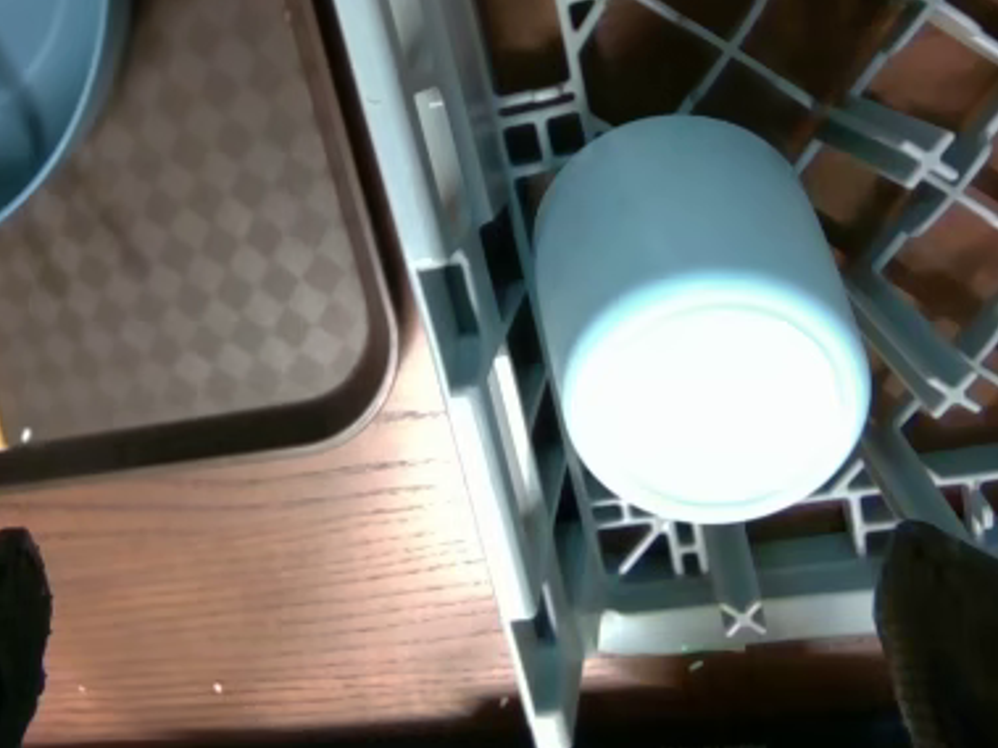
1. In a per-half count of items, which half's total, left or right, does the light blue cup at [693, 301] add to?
right
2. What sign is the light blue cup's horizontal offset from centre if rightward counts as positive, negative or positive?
positive
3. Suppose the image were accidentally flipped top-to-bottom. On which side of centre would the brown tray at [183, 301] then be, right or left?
left
